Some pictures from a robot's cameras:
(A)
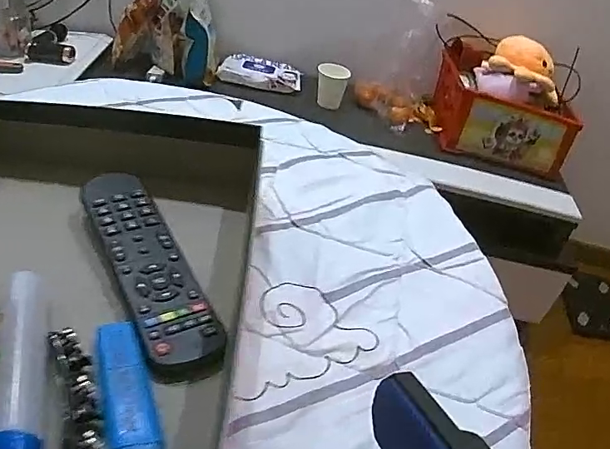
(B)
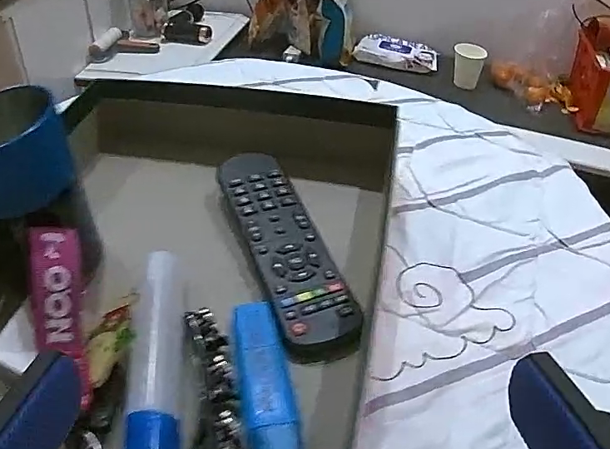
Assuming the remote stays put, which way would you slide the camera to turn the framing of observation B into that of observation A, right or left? Right.
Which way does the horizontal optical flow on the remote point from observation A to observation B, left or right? Right.
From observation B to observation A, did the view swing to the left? No.
